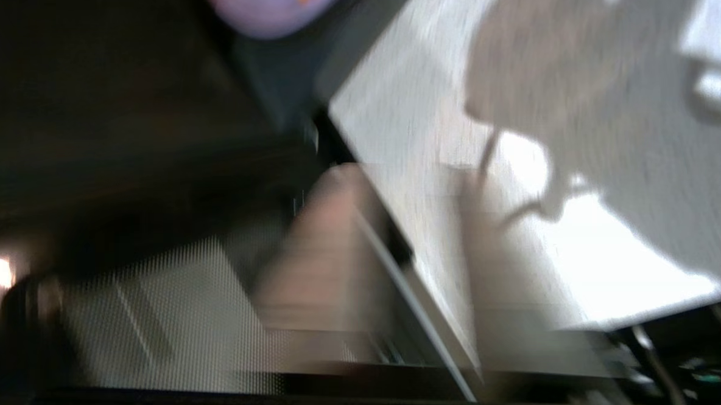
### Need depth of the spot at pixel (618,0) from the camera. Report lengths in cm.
about 18.3 cm

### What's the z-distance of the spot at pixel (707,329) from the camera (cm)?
about 19.9 cm

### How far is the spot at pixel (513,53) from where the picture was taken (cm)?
about 21.9 cm

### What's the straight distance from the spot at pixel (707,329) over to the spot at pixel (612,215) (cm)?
about 7.7 cm

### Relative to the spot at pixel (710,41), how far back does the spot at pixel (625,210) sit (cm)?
about 3.5 cm

